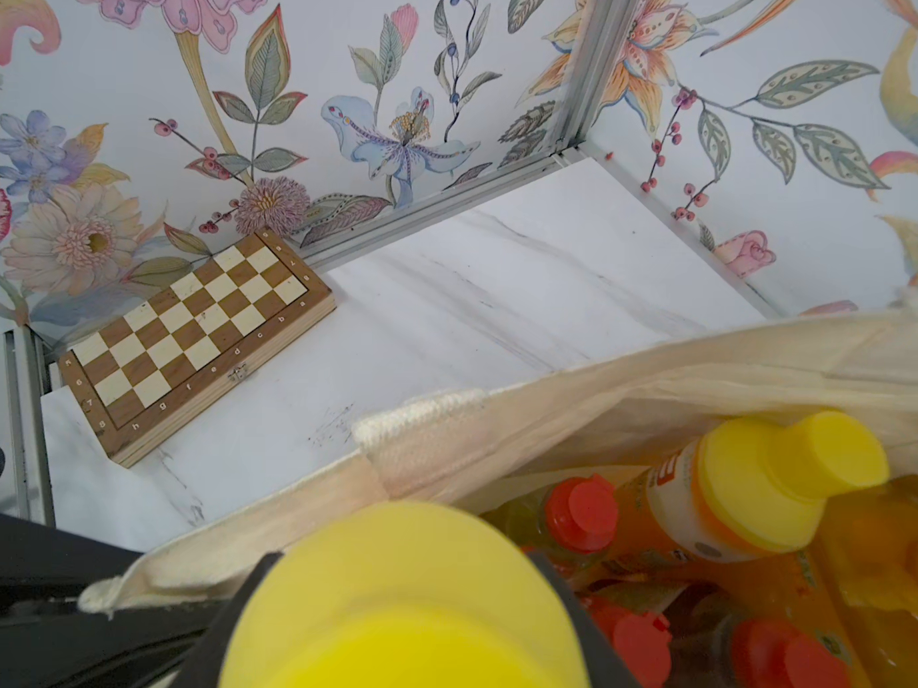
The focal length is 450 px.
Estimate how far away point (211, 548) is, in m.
0.126
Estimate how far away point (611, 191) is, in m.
0.578
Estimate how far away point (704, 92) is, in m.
0.494
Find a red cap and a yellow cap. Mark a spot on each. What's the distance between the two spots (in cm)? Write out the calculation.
Red cap: pixel (581, 508), depth ~ 19.5 cm
Yellow cap: pixel (825, 455), depth ~ 17.0 cm
Difference across the image ~ 8.7 cm
Depth difference = 19.5 - 17.0 = 2.5 cm
Straight-line distance = sqrt(difference across the image**2 + depth difference**2) = sqrt(8.7**2 + 2.5**2) = 9.1 cm
